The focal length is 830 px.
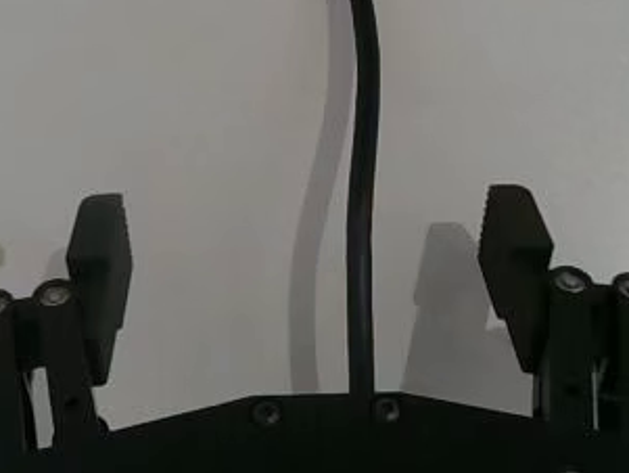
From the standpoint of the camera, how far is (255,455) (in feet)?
0.40

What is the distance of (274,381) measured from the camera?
0.670 feet

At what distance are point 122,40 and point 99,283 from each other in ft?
0.27

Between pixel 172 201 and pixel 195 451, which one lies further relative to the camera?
pixel 172 201

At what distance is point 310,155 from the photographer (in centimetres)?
21.0

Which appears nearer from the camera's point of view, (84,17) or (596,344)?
(596,344)

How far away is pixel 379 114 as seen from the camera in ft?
0.65

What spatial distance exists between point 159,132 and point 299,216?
4.3 cm

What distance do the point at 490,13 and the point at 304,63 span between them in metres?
0.05

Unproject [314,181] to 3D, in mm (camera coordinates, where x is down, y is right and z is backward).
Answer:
(-14, 0, -209)

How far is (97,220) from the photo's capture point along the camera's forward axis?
17.0 cm

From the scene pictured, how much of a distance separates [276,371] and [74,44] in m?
0.10

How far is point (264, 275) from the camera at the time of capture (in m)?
0.21

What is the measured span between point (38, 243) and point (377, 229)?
0.09 metres

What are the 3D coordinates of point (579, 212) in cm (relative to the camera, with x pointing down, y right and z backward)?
(-0.6, 6.1, -19.2)

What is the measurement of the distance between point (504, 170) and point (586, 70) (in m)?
0.03

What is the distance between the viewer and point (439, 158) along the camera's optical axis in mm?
199

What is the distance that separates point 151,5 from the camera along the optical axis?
21.6 centimetres

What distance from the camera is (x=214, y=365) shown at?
0.677 ft

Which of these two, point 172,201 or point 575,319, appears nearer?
point 575,319

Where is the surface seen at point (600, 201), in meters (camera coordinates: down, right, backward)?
(-0.008, 0.066, -0.191)
